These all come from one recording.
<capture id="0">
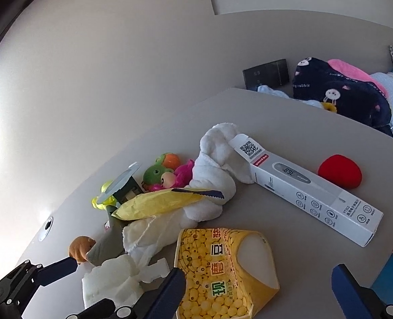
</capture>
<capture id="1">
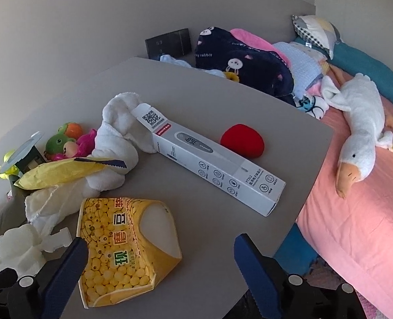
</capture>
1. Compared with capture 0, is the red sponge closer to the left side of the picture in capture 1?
Yes.
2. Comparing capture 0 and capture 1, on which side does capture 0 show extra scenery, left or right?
Left.
